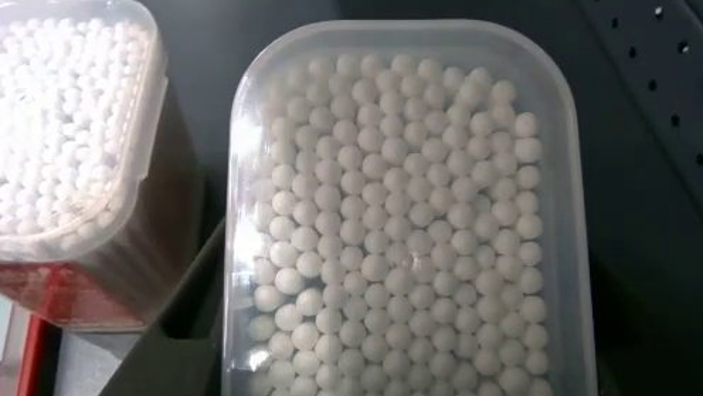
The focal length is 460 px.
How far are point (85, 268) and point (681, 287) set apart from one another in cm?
23.2

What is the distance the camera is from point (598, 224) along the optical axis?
0.223 meters

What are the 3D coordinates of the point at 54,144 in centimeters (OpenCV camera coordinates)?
(-7.6, -1.4, 11.9)

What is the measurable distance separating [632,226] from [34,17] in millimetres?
254

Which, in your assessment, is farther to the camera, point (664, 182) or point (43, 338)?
point (664, 182)

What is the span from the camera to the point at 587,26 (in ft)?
0.977

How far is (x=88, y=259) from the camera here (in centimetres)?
11.3

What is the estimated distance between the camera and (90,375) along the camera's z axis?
0.535ft

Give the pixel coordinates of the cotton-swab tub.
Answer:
[410,233]

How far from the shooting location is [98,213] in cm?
11.2

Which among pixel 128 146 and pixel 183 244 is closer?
pixel 128 146

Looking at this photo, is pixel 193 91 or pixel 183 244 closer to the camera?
pixel 183 244

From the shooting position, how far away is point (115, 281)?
0.430ft

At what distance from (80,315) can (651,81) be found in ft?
0.941

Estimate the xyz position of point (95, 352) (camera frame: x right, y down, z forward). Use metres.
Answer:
(-0.094, 0.057, 0.167)

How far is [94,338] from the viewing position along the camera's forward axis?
16.9 cm

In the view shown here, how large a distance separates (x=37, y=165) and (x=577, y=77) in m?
0.275

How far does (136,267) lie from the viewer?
134 mm
